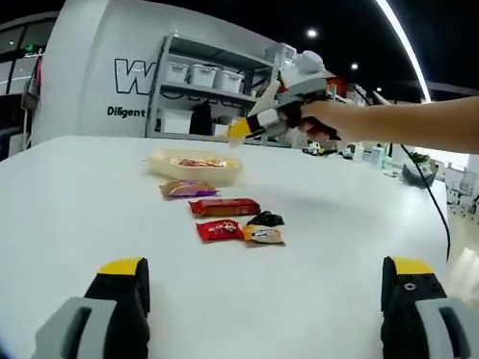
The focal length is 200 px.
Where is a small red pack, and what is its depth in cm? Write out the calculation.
Pixel: (208, 207)
Edge pixels: (191, 207), (259, 207)
Size in pixels = 259 - 191 = 68 px
True size: about 8.6 cm
Distance = focal length * true size / size in pixels = 200 * 8.6 / 68 = 25.3 cm
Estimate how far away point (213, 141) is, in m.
2.43
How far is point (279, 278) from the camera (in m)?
0.15
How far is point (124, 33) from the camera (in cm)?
168.6
